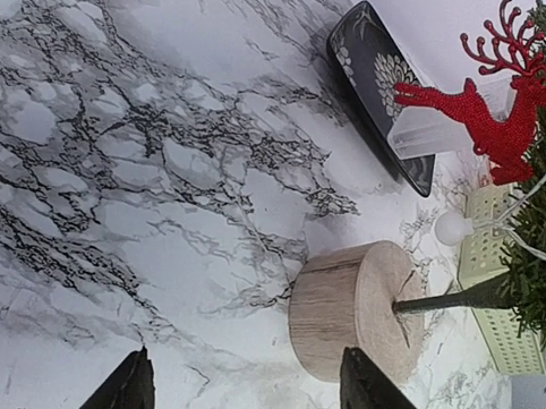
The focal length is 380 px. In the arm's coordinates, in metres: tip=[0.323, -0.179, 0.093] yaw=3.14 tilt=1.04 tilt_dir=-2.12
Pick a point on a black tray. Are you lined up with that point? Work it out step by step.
Black tray: at (365, 56)
Going straight down, the gripper lands at: (119, 347)
Error right in the picture ~ 0.252 m
Error up in the picture ~ 0.292 m
Picture right, in the arm's axes = (cos(yaw), sin(yaw)) = (cos(3.14), sin(3.14)) = (-1.000, 0.002)
Picture up, in the arm's axes = (-sin(yaw), cos(yaw)) = (-0.002, -1.000)
Move = error right * picture right + error up * picture up = 0.252 * (-1.000, 0.002) + 0.292 * (-0.002, -1.000) = (-0.253, -0.291) m
Goal = tip + move = (0.323, -0.179) + (-0.253, -0.291) = (0.070, -0.470) m
Distance to move = sqrt((-0.253)**2 + (-0.291)**2) = 0.386 m
Lined up (within 0.02 m)? 0.386 >= 0.02, so no
